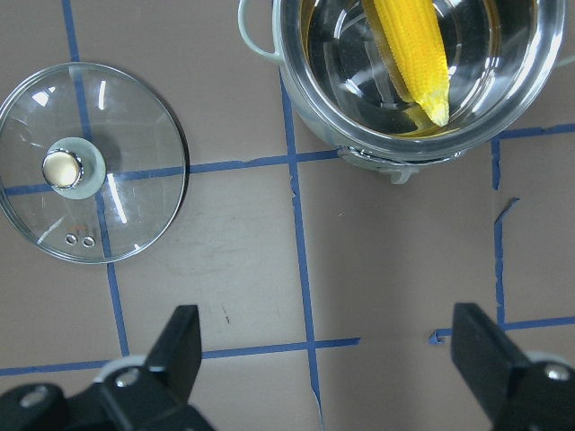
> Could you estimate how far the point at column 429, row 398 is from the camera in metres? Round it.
Seen from the camera, the point at column 429, row 398 lies at a depth of 0.54 metres.
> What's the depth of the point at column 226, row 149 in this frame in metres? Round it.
The depth at the point at column 226, row 149 is 0.50 metres.
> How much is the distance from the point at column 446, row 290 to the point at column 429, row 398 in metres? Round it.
Between the point at column 446, row 290 and the point at column 429, row 398, the distance is 0.14 metres.
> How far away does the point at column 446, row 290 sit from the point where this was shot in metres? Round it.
The picture puts the point at column 446, row 290 at a depth of 0.52 metres.
